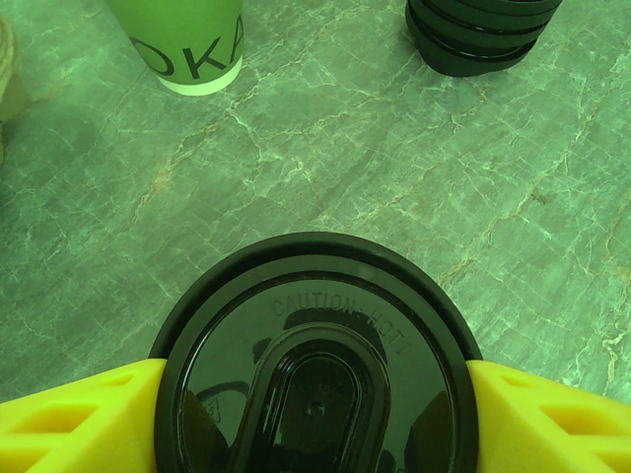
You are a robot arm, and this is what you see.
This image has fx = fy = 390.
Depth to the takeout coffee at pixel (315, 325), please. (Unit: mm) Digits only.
87
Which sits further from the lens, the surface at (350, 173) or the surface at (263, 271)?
surface at (350, 173)
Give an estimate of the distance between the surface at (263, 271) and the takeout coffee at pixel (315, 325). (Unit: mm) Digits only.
17
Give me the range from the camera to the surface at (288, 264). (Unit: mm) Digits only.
91
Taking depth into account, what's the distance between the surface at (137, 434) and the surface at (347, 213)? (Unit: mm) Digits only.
177
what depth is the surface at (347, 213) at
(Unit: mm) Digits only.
235
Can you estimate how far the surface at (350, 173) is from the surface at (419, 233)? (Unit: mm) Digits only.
56
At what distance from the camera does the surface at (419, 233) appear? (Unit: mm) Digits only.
233
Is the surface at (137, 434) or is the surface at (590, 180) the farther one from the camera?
surface at (590, 180)
